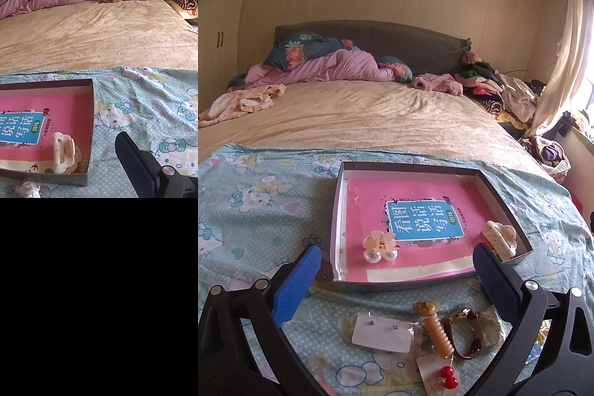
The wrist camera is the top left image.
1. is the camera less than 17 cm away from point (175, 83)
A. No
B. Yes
A.
